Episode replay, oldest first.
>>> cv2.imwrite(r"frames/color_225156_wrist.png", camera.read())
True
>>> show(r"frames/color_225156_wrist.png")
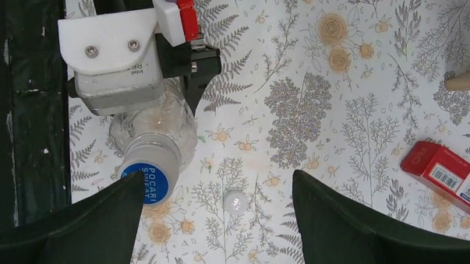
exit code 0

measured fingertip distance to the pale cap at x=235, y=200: 265 millimeters.
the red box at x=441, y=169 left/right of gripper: Right.
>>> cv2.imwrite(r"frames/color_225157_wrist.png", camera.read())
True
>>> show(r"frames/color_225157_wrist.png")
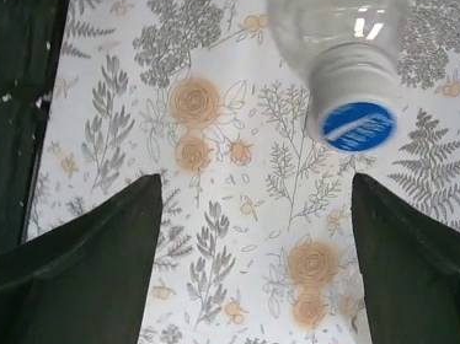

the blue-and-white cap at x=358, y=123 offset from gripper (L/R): Right by 33 millimeters.
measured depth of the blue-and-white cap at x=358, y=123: 158 millimeters.
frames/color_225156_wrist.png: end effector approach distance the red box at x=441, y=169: 138 millimeters.
